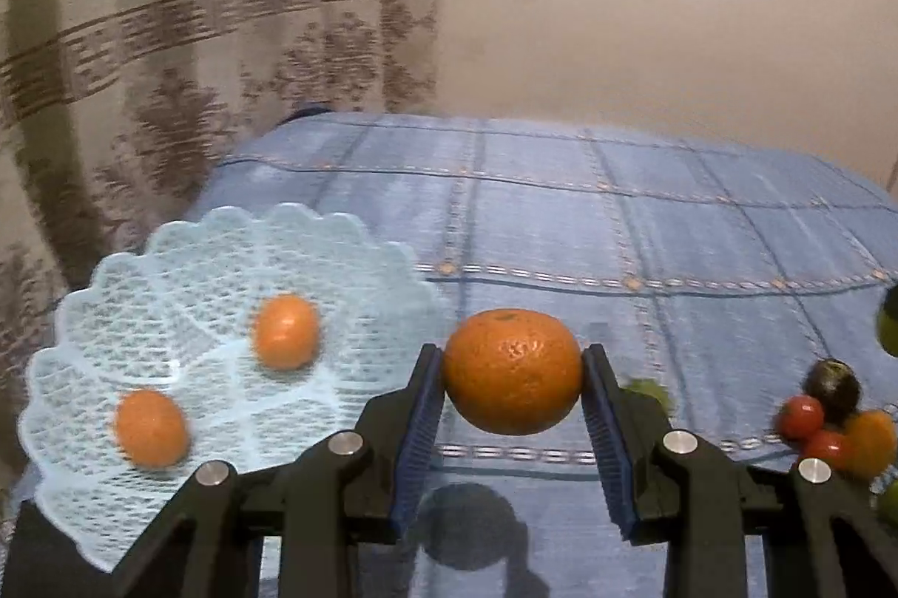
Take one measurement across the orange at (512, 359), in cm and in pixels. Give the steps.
Actual size ≈ 3.3 cm
Edge pixels: (512, 308), (512, 435)
Apparent size = 435 − 308 = 127 px
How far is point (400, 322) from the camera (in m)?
0.213
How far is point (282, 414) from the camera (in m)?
0.194
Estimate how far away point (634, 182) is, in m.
0.427
